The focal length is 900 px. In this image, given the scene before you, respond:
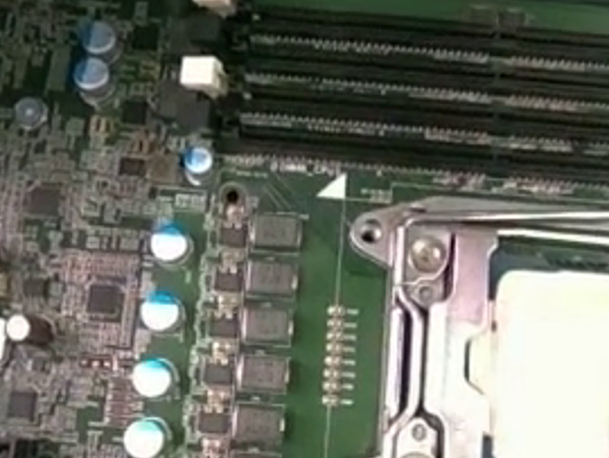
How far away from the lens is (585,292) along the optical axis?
0.20 meters

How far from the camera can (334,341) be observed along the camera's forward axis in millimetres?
203

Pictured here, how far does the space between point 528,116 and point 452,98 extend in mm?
19

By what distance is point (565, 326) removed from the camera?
0.648ft

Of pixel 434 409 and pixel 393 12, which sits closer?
pixel 434 409

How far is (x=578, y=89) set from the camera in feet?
0.70

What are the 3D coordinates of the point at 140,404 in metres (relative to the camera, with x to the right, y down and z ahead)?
(-0.036, 0.038, 0.199)

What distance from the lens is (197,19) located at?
0.20 metres

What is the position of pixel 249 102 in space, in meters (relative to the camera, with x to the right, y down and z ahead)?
(-0.013, -0.030, 0.209)

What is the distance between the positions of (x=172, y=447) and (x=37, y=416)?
31 mm

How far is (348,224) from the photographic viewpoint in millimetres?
209

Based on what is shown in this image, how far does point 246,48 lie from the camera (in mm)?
207

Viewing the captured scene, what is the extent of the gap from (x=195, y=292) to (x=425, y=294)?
0.05m

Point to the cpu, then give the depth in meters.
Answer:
(580, 355), 0.196 meters

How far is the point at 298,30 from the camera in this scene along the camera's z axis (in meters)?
0.21
